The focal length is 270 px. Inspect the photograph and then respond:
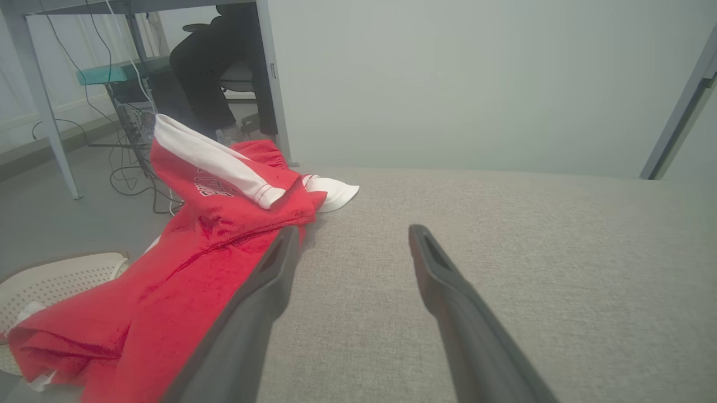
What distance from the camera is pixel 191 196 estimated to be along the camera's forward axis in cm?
24.4

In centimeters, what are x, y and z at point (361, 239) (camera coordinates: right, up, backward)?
(0.2, -2.8, -30.0)

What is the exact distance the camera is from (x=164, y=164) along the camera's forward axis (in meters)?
0.250

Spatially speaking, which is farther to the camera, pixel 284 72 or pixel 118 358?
pixel 284 72

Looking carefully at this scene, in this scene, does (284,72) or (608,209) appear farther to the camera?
(284,72)

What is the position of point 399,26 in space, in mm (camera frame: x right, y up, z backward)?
(91, 418, -600)

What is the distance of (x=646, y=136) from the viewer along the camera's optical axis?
64.5cm

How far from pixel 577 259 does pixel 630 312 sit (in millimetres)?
60

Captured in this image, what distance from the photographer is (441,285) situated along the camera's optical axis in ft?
0.252

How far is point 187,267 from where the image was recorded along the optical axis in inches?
8.30

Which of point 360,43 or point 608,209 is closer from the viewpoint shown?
point 608,209

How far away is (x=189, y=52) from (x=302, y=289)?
3.591ft

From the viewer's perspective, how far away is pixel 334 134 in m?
0.766

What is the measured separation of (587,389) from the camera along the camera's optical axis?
0.171m

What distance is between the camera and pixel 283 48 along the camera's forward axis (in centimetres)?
65.9

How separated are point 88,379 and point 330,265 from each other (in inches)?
7.67
